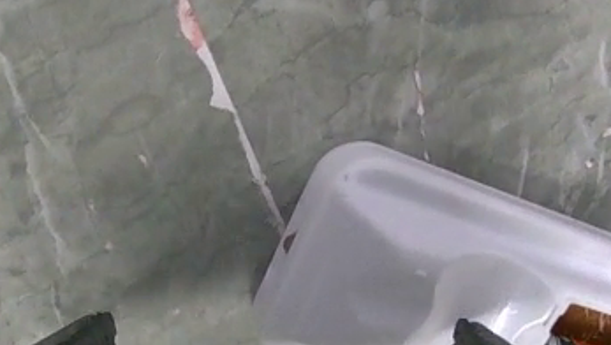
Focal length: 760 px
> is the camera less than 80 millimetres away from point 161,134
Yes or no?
no
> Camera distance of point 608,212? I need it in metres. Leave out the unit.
0.18
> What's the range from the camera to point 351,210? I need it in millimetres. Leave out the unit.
143
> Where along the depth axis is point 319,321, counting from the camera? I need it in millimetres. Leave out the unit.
149
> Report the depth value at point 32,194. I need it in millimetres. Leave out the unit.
144
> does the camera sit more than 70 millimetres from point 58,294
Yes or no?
yes
